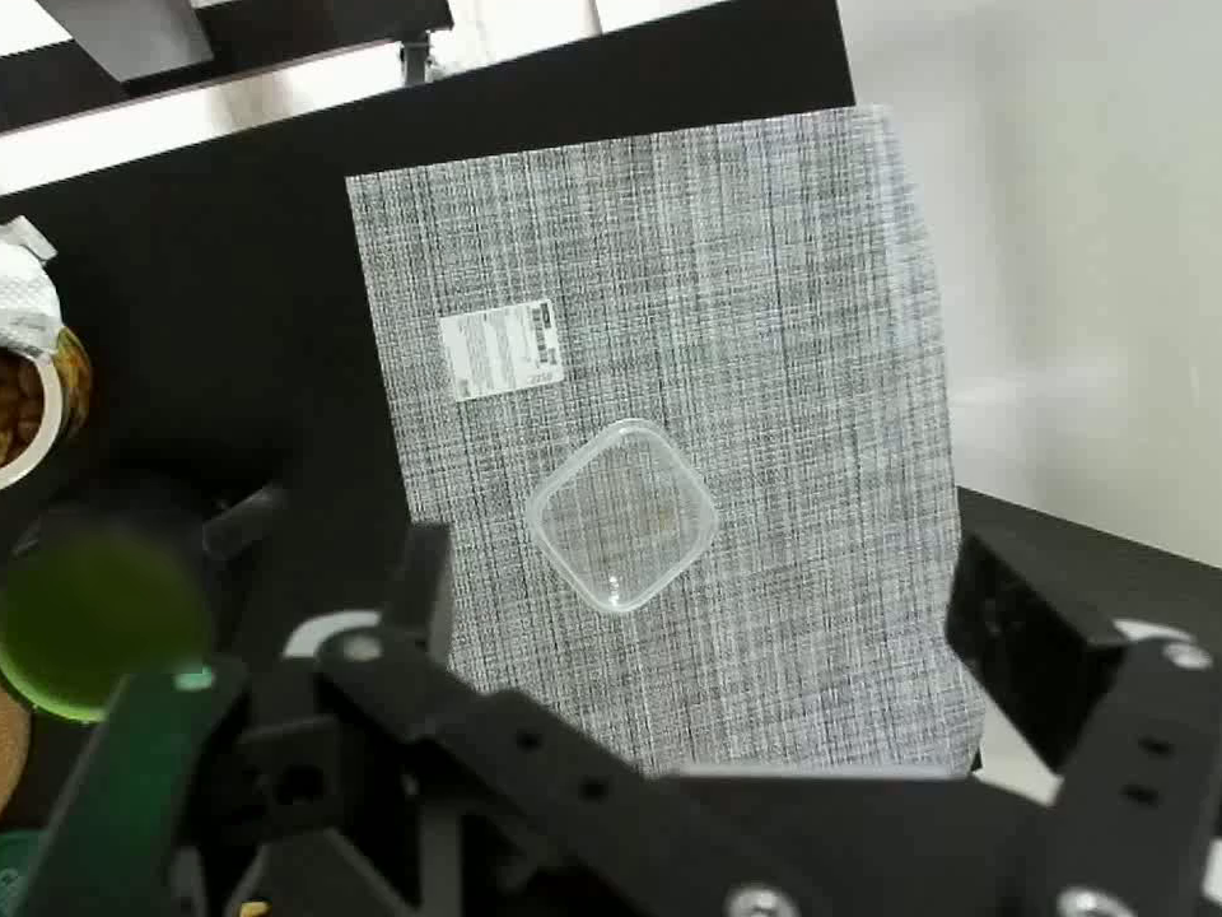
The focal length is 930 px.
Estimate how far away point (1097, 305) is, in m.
0.590
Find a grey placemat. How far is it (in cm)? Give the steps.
Location: (783, 320)
Opposite edges: (410, 508), (948, 435)
Apparent size = √((948 - 410)² + (508 - 435)²) = 543 px
Real size ≈ 33.6 cm
Distance = focal length · real size / apparent size = 930 · 33.6 / 543 = 57.5 cm
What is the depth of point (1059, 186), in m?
0.575
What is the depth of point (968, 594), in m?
0.155
